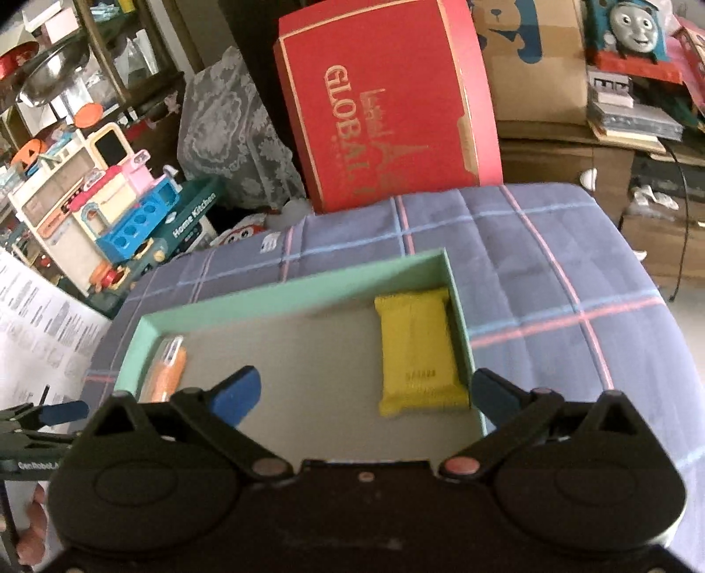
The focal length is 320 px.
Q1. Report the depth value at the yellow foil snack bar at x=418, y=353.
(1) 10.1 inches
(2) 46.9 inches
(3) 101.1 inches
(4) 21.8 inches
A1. (1) 10.1 inches

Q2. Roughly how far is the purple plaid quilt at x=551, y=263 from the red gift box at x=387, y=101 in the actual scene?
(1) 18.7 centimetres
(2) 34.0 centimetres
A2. (2) 34.0 centimetres

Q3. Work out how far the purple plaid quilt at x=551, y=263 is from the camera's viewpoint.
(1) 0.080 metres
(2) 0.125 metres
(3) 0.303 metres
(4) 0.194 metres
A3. (3) 0.303 metres

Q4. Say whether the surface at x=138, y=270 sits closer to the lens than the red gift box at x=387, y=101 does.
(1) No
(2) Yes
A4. (1) No

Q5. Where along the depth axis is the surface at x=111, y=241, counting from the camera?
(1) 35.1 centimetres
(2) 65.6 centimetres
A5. (2) 65.6 centimetres

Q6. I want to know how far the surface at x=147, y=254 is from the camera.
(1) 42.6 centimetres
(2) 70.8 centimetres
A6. (2) 70.8 centimetres

